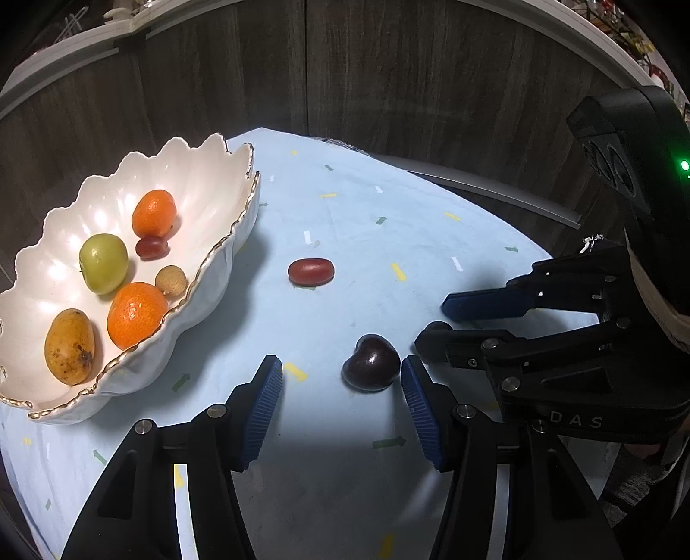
Operator: Rotating the picture 90 degrees counterclockwise, which would sit farther right, the large dark cherry at <371, 364> or the red oblong fruit at <311, 272>?
Options: the red oblong fruit | the large dark cherry
Robot: the large dark cherry
Operator: Pulling the white scalloped bowl at <216, 259> to centre it in the picture: is the trailing edge its left or right side?
Options: left | right
Robot: left
